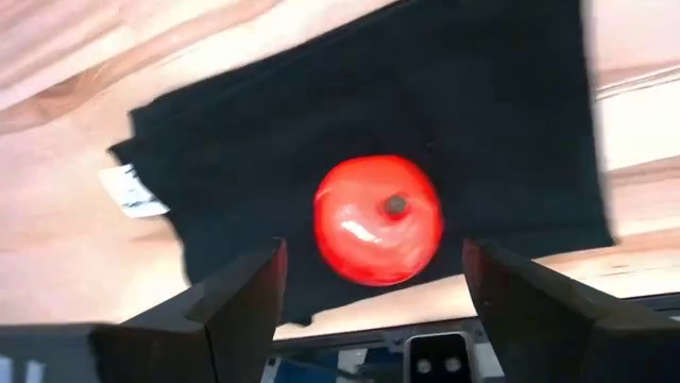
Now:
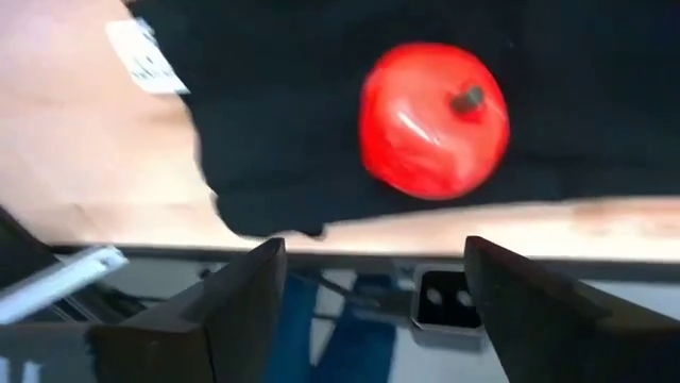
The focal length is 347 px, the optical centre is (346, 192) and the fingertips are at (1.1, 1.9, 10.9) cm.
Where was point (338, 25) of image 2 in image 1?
[287, 148]
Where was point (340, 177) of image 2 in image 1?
[314, 271]
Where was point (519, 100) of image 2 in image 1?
[450, 187]
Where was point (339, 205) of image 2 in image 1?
[320, 296]
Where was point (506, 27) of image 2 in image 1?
[424, 134]
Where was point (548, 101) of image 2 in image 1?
[474, 185]
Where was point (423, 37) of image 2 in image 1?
[359, 150]
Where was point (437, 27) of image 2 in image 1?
[369, 141]
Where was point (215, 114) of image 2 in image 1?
[196, 226]
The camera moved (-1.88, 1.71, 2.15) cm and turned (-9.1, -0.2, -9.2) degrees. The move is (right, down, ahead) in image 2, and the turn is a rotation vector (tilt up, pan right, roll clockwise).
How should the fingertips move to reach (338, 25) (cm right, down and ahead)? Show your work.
Match in image 1: (287, 148)
Lens distortion: small
Without the rotation = (287, 148) rotated by (9.1, 0.2, 9.2) degrees = (299, 81)
Shift in y = 81 - 25 = 56 px
Pixels from centre = 81 - 192 = -111 px
Depth = (focal length × move down - pixels from centre × move ahead) / shift = (347 × 1.71 - (-111) × 2.15) / 56 = (593.37 - (-238.65)) / 56 = 832.02 / 56 = 14.9 cm
Right of the camera = (x - centre x) × depth / focal length = (338 - 346) × 14.9 / 347 = -0.3 cm
Down from the camera = (y - centre y) × depth / focal length = (25 - 192) × 14.9 / 347 = -7.2 cm
From the fingertips = (right, down, depth) - fingertips = (-0.3, -7.2, 14.9) - (1.1, 1.9, 10.9) = (-1.4, -9.1, 4.0) cm
Would the fingertips close on that exact spot? no
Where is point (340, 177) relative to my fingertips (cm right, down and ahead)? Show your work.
Match in image 1: (314, 271)
Lens distortion: small
Without the rotation = (314, 271) rotated by (9.1, 0.2, 9.2) degrees = (308, 209)
Shift in x = 308 - 340 = -32 px
Pixels from centre = 308 - 346 = -38 px
Depth = (focal length × move right - pixels from centre × move ahead) / shift = (347 × (-1.88) - (-38) × 2.15) / (-32) = (-652.36 - (-81.7)) / (-32) = -570.66 / (-32) = 17.8 cm
Right of the camera = (x - centre x) × depth / focal length = (340 - 346) × 17.8 / 347 = -0.3 cm
Down from the camera = (y - centre y) × depth / focal length = (177 - 192) × 17.8 / 347 = -0.8 cm
From the fingertips = (right, down, depth) - fingertips = (-0.3, -0.8, 17.8) - (1.1, 1.9, 10.9) = (-1.4, -2.7, 6.9) cm
Would the fingertips close on that exact spot? no
